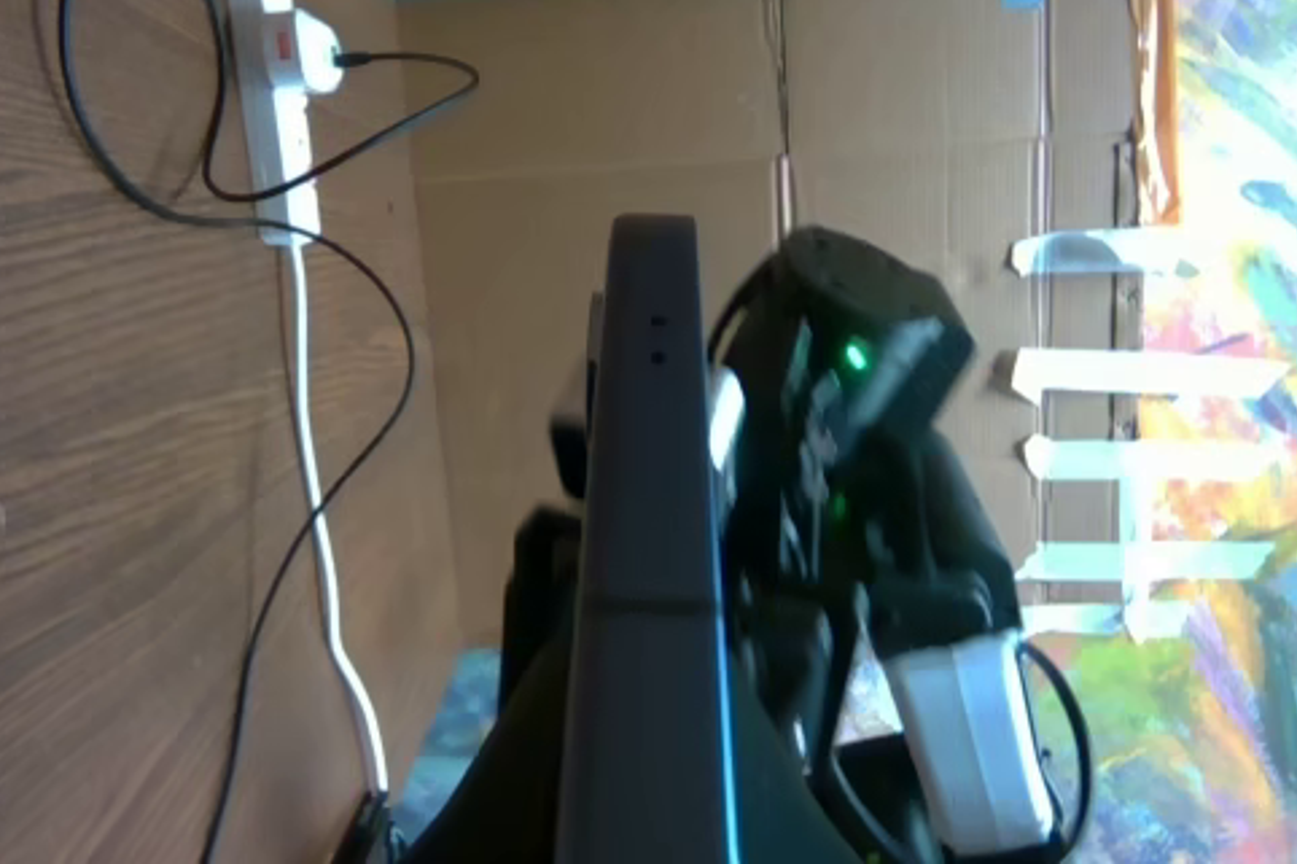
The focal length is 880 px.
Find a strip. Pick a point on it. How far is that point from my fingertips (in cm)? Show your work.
Where the fingertips would meet: at (601, 690), depth ≈ 9.5 cm
Strip: at (1083, 370), depth ≈ 107.9 cm
Ahead = object depth - fingertip depth = 107.9 - 9.5 = 98.4 cm
Right of the fingertips ≈ 58.7 cm
Down from the fingertips ≈ -4.7 cm
Straight-line distance = √(ahead² + right² + down²) = √(98.4² + 58.7² + (-4.7)²) = 114.7 cm
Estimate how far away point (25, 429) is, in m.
0.357
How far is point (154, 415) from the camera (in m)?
0.456
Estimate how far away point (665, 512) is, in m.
0.084
